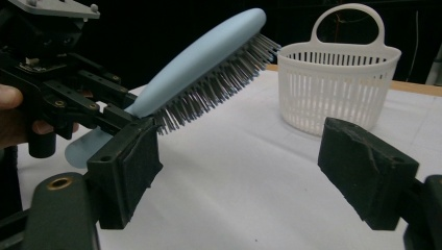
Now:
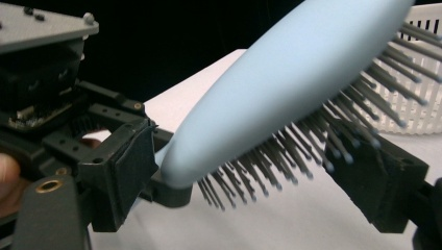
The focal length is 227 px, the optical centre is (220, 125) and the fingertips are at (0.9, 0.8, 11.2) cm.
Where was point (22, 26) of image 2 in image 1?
[51, 1]
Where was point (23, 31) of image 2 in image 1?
[51, 4]
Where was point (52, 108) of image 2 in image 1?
[52, 64]
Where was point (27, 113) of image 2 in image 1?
[34, 62]
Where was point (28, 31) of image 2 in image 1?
[54, 5]
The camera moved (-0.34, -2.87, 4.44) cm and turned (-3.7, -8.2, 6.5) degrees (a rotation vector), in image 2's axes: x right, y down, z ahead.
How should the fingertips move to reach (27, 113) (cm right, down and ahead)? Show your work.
Match in image 1: (34, 62)
Lens distortion: small
With the camera's turn undone = (34, 62) rotated by (3.7, 8.2, -6.5) degrees = (74, 71)
Shift in x = 74 - 27 = 47 px
Pixels from centre = 74 - 220 = -146 px
Depth = (focal length * move right - pixels from centre * move ahead) / shift = (227 * (-0.34) - (-146) * 4.44) / 47 = (-77.18 - (-648.24)) / 47 = 571.06 / 47 = 12.2 cm
Right of the camera = (x - centre x) * depth / focal length = (27 - 220) * 12.2 / 227 = -10.4 cm
Down from the camera = (y - centre y) * depth / focal length = (113 - 125) * 12.2 / 227 = -0.6 cm
From the fingertips = (right, down, depth) - fingertips = (-10.4, -0.6, 12.2) - (0.9, 0.8, 11.2) = (-11.3, -1.4, 1.0) cm
Between the fingers? no
